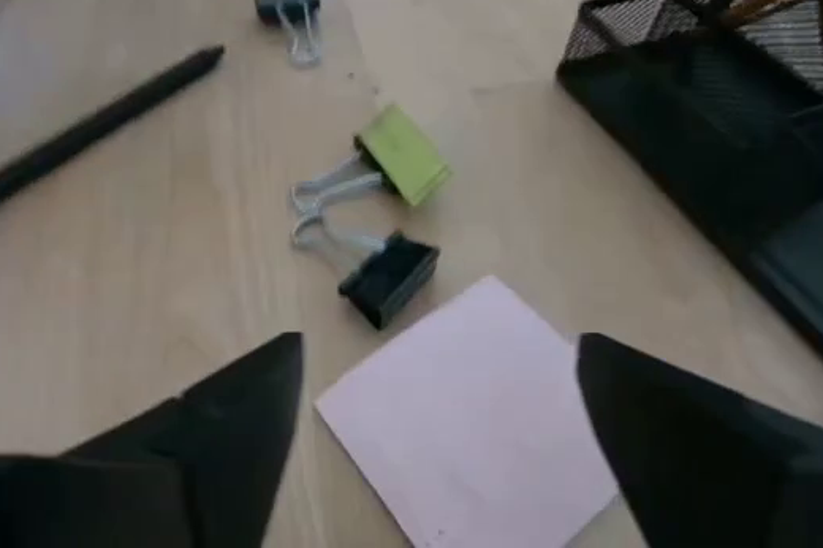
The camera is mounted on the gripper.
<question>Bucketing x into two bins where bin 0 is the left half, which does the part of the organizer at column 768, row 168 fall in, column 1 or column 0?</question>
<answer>Column 1</answer>
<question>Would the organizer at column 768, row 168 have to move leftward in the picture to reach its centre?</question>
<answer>Yes</answer>
